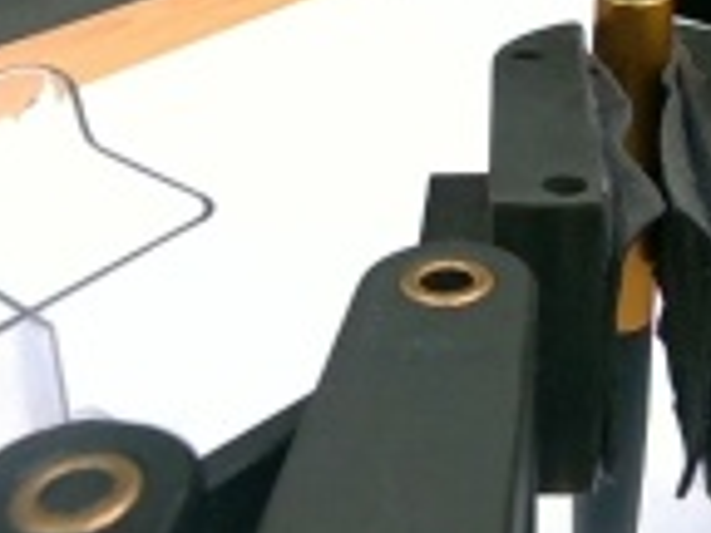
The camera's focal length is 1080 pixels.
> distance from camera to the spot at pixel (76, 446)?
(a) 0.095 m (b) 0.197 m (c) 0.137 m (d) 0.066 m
d
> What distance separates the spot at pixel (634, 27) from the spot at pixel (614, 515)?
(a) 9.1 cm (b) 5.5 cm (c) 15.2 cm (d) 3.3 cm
b
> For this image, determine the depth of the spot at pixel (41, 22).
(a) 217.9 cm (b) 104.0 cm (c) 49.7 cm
a
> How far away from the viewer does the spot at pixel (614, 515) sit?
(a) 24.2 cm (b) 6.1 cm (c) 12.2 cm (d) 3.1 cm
c
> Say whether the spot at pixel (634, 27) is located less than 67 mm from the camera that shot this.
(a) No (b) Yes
a
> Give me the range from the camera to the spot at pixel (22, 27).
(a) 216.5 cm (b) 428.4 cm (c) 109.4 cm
a
